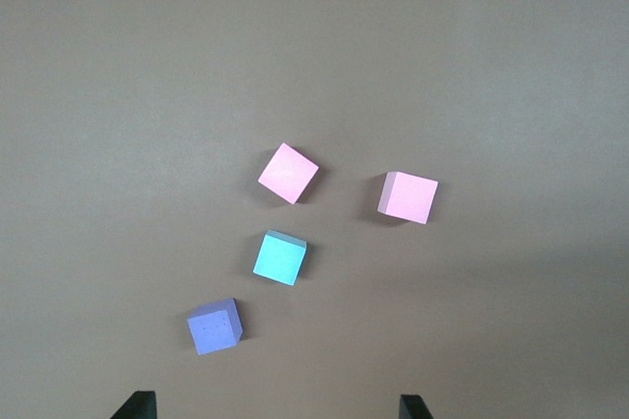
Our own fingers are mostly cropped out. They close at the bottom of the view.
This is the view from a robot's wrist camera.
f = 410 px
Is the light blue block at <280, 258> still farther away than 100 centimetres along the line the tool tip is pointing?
No.
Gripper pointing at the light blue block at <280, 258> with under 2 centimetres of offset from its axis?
No.
